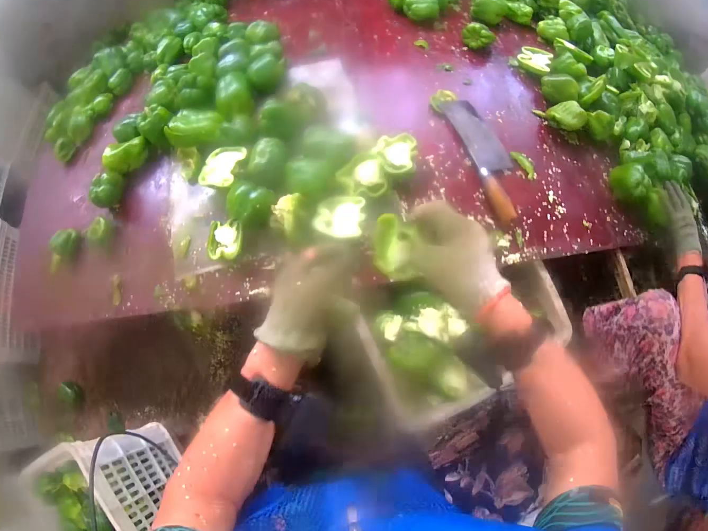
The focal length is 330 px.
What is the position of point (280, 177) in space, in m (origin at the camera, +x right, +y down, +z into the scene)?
(-0.117, -0.143, 0.505)

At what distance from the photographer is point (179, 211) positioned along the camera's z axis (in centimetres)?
54.3

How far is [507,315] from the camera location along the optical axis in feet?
0.89

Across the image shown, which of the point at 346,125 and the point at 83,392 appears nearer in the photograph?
the point at 346,125

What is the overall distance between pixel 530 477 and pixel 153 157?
848mm

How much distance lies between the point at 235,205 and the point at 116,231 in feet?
1.03

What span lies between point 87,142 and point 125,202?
0.30m

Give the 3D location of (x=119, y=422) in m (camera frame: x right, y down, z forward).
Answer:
(-0.707, 0.470, 0.711)

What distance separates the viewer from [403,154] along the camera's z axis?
1.670 feet

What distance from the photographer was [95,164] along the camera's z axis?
0.62 meters

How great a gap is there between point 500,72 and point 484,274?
1.922 ft

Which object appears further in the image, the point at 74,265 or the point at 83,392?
the point at 83,392

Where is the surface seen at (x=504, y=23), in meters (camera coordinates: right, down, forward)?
(0.418, -0.660, 0.634)

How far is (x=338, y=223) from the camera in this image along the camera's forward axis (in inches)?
19.05

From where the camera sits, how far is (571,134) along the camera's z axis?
534 mm

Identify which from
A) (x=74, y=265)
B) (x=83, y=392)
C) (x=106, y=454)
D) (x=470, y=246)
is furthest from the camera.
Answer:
(x=83, y=392)

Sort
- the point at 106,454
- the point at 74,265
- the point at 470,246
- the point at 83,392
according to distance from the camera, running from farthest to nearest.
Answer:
the point at 83,392 → the point at 74,265 → the point at 106,454 → the point at 470,246

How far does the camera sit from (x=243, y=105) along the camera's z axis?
1.765 ft

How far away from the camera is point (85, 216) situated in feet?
1.84

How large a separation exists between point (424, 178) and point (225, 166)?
33.5 centimetres

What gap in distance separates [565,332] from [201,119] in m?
0.78

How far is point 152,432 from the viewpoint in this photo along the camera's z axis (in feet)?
1.77
